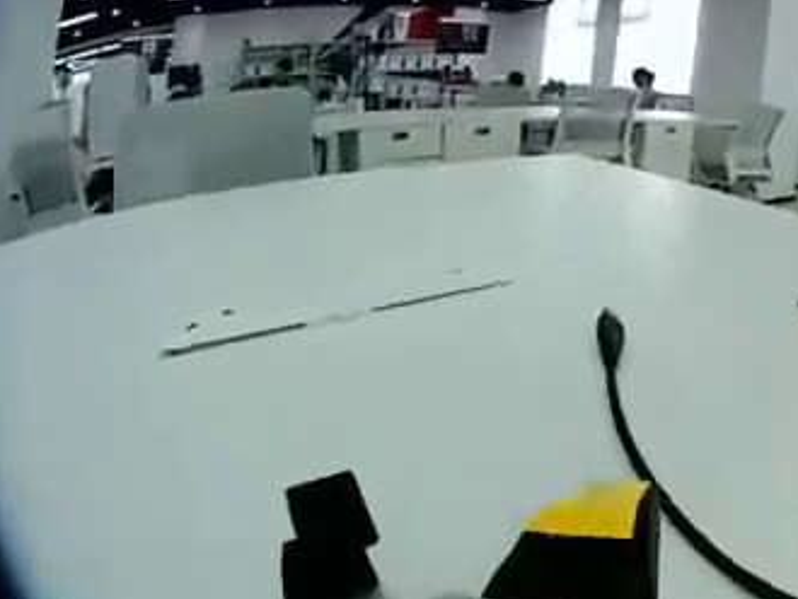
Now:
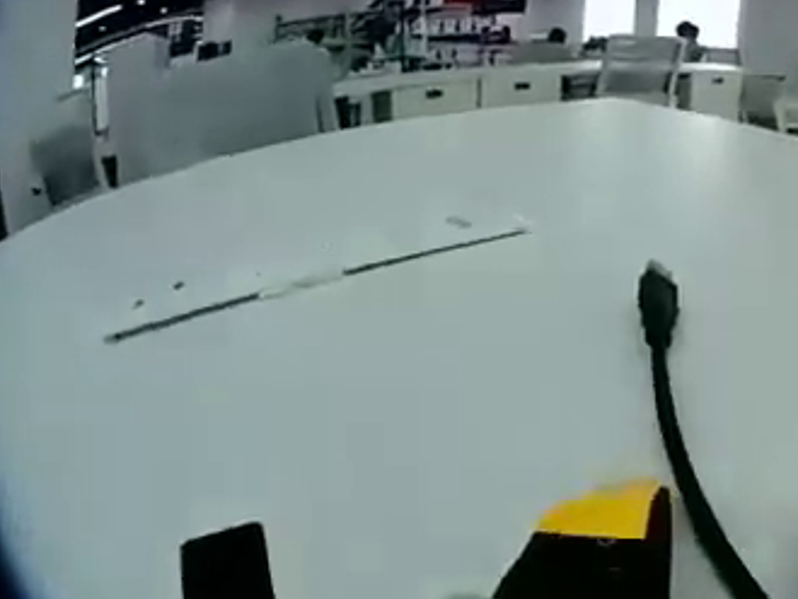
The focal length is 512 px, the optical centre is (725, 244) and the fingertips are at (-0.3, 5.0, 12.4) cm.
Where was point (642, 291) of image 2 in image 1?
[599, 330]
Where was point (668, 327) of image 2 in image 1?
[616, 355]
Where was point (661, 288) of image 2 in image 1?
[612, 327]
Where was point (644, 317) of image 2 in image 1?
[601, 349]
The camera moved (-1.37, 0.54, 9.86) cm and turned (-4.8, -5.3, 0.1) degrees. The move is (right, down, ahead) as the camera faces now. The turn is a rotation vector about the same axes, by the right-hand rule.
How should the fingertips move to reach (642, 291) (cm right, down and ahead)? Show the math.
In image 1: (599, 330)
Lens distortion: small
With the camera's turn undone = (599, 330) rotated by (4.8, 5.3, -0.1) degrees = (649, 285)
Disparity in x = 649 - 642 = 7 px, too small to triangulate
Estimated depth ≈ 21.3 cm
Right of the camera = (x - centre x) * depth / focal length = (642 - 725) * 21.3 / 512 = -3.5 cm
Down from the camera = (y - centre y) * depth / focal length = (291 - 244) * 21.3 / 512 = 2.0 cm
Offset = (right, down, depth) - fingertips = (-3.5, 2.0, 21.3) - (-0.3, 5.0, 12.4) = (-3.2, -3.0, 8.9) cm
If I closed now, would that point be between the fingertips? no
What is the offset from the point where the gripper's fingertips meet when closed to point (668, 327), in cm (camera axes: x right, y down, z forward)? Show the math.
In image 1: (616, 355)
Lens distortion: too large to triangulate
Estimated depth ≈ 20.1 cm
Right of the camera = (x - centre x) * depth / focal length = (668 - 725) * 20.1 / 512 = -2.2 cm
Down from the camera = (y - centre y) * depth / focal length = (327 - 244) * 20.1 / 512 = 3.3 cm
Offset = (right, down, depth) - fingertips = (-2.2, 3.3, 20.1) - (-0.3, 5.0, 12.4) = (-1.9, -1.7, 7.7) cm
If I closed now, would that point be between the fingertips? no
